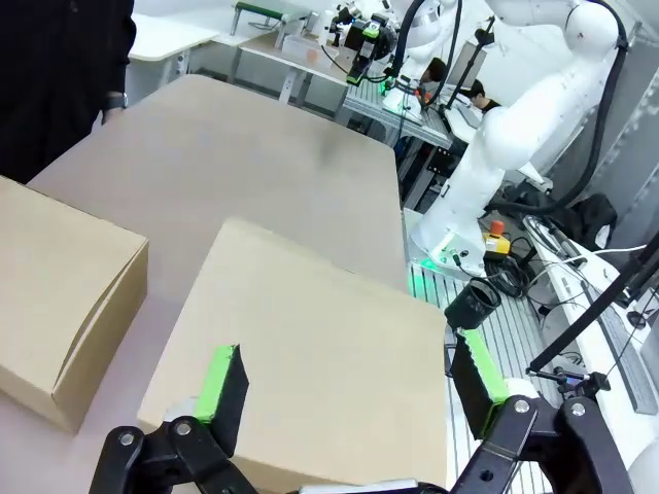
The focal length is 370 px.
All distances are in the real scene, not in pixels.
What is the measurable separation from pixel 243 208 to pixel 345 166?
1.069ft

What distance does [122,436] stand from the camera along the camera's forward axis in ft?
0.278

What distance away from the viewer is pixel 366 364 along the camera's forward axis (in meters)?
0.324

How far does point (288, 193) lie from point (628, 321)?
0.899 metres

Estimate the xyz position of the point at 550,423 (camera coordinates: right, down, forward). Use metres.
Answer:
(0.063, 0.049, 0.086)

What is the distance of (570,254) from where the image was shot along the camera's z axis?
91.7cm

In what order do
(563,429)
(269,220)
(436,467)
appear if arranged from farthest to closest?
(269,220), (436,467), (563,429)

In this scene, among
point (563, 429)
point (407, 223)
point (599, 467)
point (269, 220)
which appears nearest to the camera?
point (599, 467)

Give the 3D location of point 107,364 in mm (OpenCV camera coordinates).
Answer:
(-221, 112, 315)

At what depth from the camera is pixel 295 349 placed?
0.315 m

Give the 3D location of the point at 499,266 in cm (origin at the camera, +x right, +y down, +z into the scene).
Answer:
(44.3, 3.5, 90.3)

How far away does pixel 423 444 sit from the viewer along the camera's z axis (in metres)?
0.275

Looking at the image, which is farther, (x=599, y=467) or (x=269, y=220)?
(x=269, y=220)

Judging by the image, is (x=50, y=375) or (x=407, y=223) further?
(x=407, y=223)

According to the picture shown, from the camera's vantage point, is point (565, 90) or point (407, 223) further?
point (407, 223)

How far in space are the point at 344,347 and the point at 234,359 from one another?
216 mm

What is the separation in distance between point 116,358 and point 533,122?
75.6cm

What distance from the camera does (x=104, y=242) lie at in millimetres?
331

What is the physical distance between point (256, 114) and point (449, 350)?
764 mm

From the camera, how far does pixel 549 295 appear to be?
0.882 metres

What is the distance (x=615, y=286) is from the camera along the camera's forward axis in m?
0.454

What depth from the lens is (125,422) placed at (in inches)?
11.25

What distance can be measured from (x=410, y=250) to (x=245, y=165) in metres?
0.429
